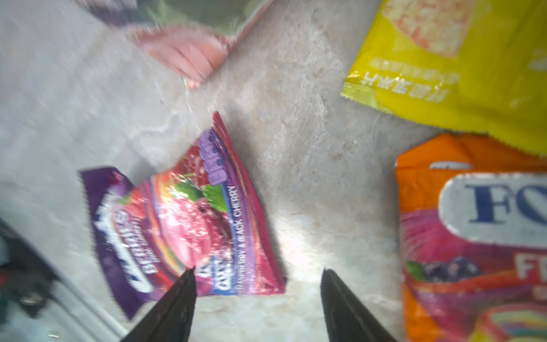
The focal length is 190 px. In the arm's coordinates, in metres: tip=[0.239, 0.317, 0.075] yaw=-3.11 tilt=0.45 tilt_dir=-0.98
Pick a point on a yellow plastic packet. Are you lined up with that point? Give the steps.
Yellow plastic packet: pixel (449, 68)
Spot straight below the gripper: (276, 230)
Error right in the image ≈ 0.098 m
Error up in the image ≈ 0.102 m
Image right, in the arm's axes = (cos(yaw), sin(yaw)) = (cos(-3.11), sin(-3.11)) = (-1.000, -0.032)
Image up, in the arm's axes = (-sin(yaw), cos(yaw)) = (0.032, -1.000)
Move = error right × image right + error up × image up = 0.098 × (-1.000, -0.032) + 0.102 × (0.032, -1.000) = (-0.095, -0.105) m
Goal = tip + move = (0.239, 0.317) + (-0.095, -0.105) = (0.144, 0.212) m
Distance to move = √((-0.095)² + (-0.105)²) = 0.142 m
Lined up (within 0.02 m)? 0.142 ≥ 0.02, so no
